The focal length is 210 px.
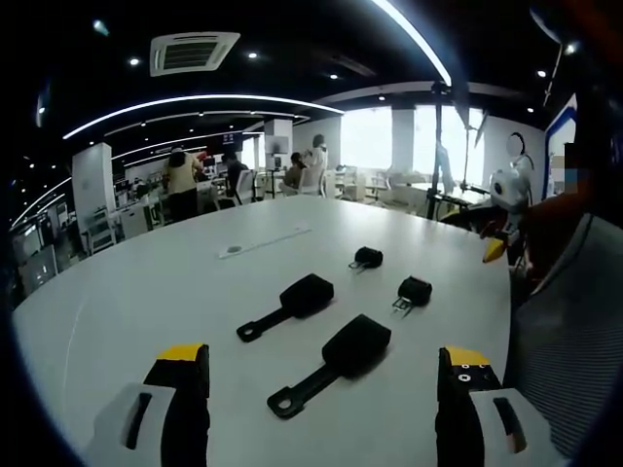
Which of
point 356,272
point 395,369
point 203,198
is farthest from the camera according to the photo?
point 203,198

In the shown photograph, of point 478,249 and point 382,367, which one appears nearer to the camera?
point 382,367

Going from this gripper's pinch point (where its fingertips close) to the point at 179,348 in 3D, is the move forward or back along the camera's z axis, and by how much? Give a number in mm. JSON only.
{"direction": "back", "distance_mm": 34}

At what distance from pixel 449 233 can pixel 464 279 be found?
11.81 inches

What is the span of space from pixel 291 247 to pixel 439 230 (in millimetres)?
495

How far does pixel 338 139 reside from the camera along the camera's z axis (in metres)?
4.455

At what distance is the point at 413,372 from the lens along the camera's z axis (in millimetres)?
186

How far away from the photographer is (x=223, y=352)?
210 mm

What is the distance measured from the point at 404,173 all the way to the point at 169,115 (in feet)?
16.496

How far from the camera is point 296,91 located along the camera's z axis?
3.531m

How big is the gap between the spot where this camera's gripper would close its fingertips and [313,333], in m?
0.145

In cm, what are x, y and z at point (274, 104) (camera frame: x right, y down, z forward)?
(-117.8, -352.7, 402.0)

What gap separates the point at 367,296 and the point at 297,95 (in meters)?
4.943

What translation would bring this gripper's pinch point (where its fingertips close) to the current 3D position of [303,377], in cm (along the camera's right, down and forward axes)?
(-2.4, 7.8, 7.4)

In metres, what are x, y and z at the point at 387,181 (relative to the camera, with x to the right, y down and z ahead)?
(1.125, -1.164, 3.279)

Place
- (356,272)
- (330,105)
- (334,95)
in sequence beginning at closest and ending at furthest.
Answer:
(356,272) → (334,95) → (330,105)

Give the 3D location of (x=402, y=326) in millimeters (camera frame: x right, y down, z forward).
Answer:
(110, 106, 254)

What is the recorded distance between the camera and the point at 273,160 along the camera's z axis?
3.221 meters

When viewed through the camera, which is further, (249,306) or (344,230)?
(344,230)

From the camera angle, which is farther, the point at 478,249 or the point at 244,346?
the point at 478,249

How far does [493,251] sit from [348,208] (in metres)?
0.670

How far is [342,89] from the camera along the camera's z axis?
10.964ft

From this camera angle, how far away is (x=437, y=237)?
0.555 metres

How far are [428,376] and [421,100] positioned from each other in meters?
4.501

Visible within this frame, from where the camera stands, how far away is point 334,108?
428.0 centimetres

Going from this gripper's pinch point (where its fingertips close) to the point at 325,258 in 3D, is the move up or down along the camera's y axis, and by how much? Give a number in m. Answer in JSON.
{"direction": "up", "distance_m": 0.039}

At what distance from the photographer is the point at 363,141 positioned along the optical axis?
4.037 meters
